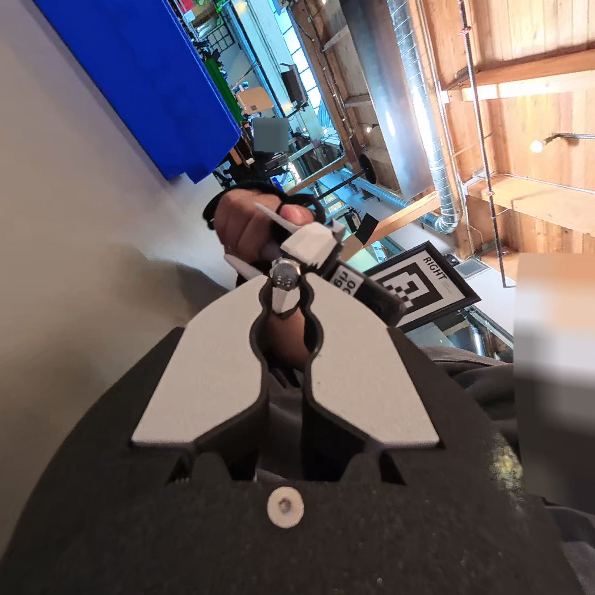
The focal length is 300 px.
depth to the spot at column 453, row 119 ... 3977 mm
the spot at column 46, row 323 camera distance ... 125 mm
the spot at column 248, row 388 range from camera ... 73 mm
distance between the spot at column 46, row 323 and the spot at column 537, row 135 ... 4480 mm
the spot at column 192, row 459 depth estimate ... 61 mm
the spot at column 265, row 168 camera range ... 3744 mm
point-to-point distance the spot at column 265, row 168–the spot at column 248, row 388 ... 4041 mm
the spot at column 537, row 135 compared to the spot at column 167, row 409, nearer ... the spot at column 167, row 409
